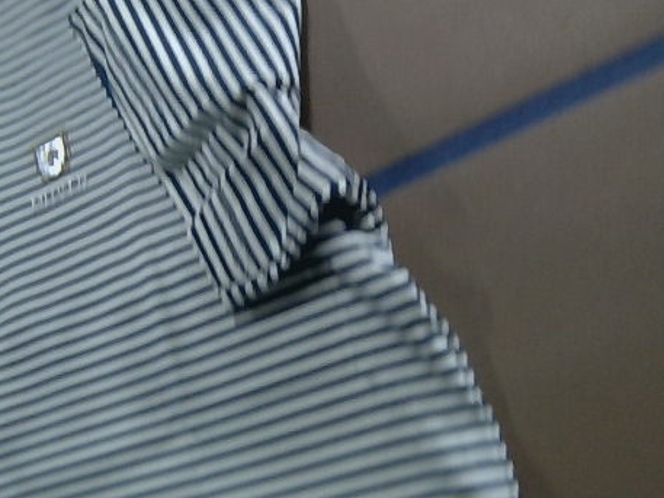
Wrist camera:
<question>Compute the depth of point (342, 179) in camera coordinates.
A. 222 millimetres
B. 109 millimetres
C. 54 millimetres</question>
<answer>A.</answer>
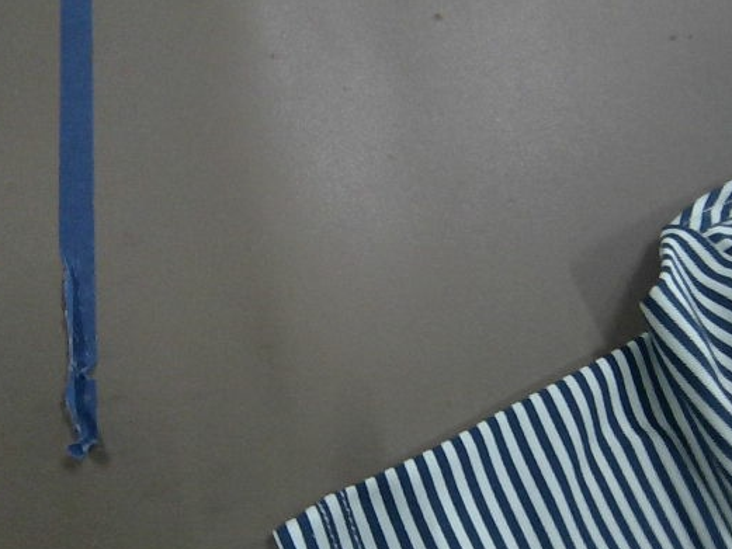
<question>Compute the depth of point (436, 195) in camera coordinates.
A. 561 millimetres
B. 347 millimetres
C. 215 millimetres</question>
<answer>C.</answer>
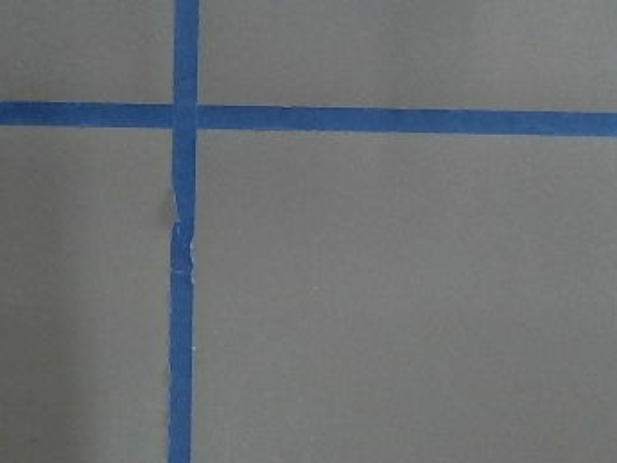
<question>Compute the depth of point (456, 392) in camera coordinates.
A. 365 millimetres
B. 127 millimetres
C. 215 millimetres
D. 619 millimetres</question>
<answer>A.</answer>
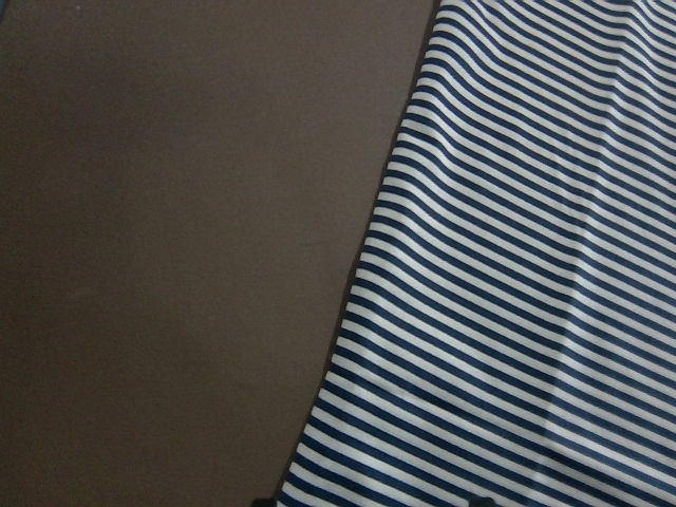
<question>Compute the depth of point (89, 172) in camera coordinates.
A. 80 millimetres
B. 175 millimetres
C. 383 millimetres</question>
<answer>B.</answer>
